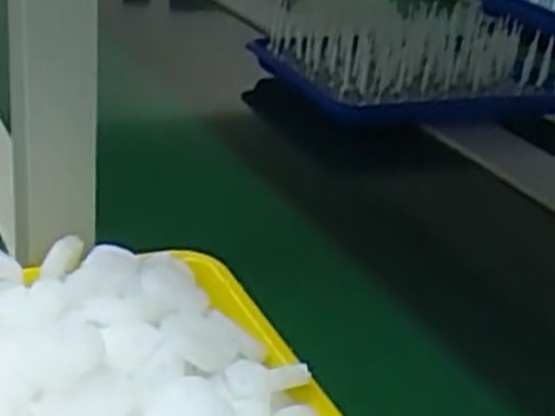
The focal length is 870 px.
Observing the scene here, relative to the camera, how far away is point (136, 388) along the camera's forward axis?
0.370 metres

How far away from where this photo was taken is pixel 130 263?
455 millimetres

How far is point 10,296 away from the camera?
0.417m

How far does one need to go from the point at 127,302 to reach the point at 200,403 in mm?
77

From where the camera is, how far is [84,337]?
388mm

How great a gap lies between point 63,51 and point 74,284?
0.887ft

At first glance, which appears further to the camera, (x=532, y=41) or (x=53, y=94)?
(x=532, y=41)

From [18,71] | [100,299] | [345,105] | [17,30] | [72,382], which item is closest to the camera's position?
[72,382]

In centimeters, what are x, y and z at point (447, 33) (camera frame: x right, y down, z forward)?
(19.2, -19.8, 98.4)

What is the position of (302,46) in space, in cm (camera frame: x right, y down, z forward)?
(2.8, -18.5, 99.8)

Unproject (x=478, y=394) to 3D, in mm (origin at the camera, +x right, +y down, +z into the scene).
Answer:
(238, 220, 1035)

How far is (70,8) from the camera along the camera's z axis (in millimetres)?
553

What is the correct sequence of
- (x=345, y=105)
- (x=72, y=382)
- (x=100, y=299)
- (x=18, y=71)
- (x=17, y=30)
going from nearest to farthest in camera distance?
1. (x=72, y=382)
2. (x=100, y=299)
3. (x=17, y=30)
4. (x=18, y=71)
5. (x=345, y=105)

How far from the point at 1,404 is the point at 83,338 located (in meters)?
0.052

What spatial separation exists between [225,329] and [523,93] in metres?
0.623

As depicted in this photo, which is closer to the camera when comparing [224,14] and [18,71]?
[18,71]

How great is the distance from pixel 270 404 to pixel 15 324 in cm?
12.0

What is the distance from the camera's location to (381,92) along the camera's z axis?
89.8 cm

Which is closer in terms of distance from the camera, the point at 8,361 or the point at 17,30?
the point at 8,361

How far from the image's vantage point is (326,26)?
0.997 meters

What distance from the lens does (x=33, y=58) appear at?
0.667 metres

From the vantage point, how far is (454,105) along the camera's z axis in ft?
3.004

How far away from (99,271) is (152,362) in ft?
0.243
